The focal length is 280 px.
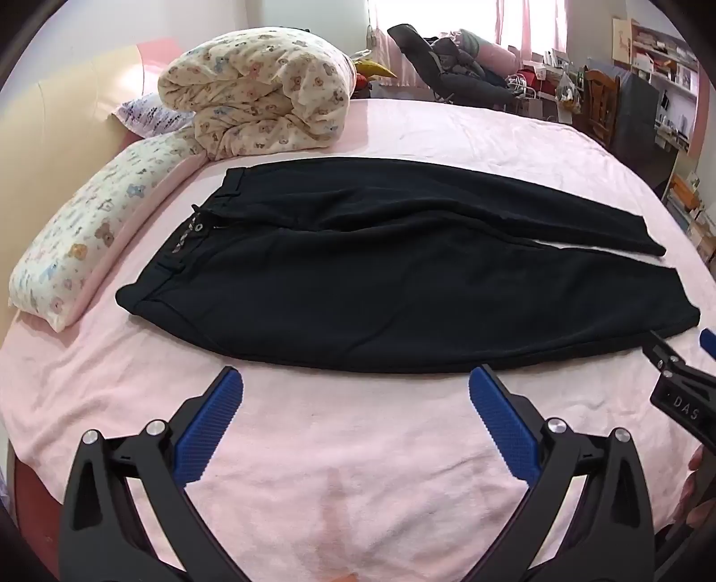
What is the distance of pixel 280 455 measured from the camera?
186mm

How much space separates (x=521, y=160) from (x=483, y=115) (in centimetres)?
48.2

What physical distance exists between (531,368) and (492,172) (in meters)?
0.449

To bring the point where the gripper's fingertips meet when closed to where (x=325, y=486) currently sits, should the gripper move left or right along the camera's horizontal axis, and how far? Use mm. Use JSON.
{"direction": "left", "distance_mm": 23}

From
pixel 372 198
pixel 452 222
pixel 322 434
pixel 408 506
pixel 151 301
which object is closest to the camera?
pixel 408 506

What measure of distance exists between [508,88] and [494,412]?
1915 mm

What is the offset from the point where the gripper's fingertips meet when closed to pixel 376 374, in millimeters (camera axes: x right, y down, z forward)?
(18, 37, 103)

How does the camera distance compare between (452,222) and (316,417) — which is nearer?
(316,417)

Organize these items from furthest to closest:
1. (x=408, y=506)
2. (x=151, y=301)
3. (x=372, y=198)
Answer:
1. (x=372, y=198)
2. (x=151, y=301)
3. (x=408, y=506)

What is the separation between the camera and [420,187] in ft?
1.411

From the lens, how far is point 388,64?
5.343 ft

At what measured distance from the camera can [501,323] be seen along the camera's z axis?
0.250 meters

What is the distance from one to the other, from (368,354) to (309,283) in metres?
0.102

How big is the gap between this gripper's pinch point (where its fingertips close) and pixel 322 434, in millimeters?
109

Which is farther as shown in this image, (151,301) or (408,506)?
(151,301)

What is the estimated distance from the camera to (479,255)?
31.0 cm

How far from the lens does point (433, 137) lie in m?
0.631

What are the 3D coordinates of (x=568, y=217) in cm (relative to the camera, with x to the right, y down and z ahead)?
(38.1, -13.5, 36.8)

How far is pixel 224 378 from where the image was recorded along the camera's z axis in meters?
0.088

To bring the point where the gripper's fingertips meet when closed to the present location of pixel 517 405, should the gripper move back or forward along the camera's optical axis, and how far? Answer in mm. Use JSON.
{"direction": "back", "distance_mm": 59}

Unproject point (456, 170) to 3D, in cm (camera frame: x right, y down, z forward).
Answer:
(19.1, -23.3, 46.3)

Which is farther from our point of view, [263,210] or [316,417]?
[263,210]

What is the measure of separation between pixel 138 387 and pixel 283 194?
350 mm

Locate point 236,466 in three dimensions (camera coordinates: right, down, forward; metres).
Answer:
(-0.098, 0.143, 0.178)

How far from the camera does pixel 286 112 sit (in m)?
0.588

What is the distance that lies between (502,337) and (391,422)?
0.446 ft

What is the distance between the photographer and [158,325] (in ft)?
0.854
